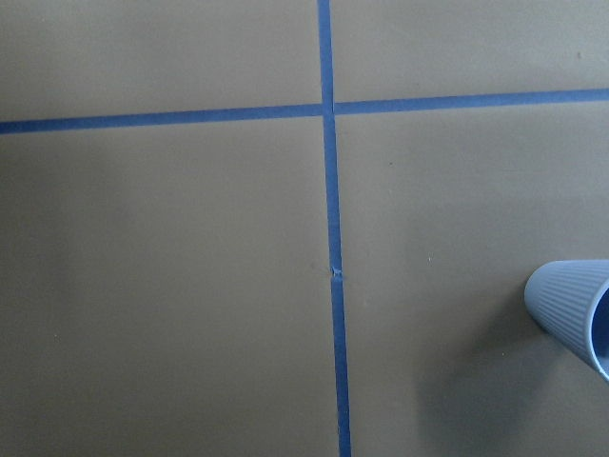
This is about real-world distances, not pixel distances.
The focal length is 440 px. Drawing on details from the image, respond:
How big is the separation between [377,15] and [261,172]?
6.16 inches

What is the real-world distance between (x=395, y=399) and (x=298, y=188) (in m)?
0.19

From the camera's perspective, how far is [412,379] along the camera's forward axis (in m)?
0.36

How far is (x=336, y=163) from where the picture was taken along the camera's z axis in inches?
14.09

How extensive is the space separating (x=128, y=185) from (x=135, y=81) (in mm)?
84

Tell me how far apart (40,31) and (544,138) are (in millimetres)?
417

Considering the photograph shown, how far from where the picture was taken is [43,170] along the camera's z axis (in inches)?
14.15

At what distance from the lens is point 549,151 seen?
1.169 ft

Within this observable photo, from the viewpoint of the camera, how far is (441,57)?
355 mm

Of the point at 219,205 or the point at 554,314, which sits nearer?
the point at 554,314

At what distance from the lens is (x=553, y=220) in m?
0.36

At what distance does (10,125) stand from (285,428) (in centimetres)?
33.4

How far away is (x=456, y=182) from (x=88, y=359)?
13.10 inches

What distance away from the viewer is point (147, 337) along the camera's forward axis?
36.2 centimetres

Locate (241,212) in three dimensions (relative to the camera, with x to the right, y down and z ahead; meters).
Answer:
(-0.052, -0.015, 0.359)

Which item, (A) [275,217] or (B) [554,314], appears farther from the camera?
(A) [275,217]

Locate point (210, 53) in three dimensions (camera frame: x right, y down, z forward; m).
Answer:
(-0.076, -0.143, 0.356)

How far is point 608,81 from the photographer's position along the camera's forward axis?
0.35 meters

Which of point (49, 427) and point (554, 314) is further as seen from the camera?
point (49, 427)

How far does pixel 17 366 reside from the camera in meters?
0.36

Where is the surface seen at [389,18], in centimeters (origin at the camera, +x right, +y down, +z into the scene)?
(6.8, -17.0, 35.4)
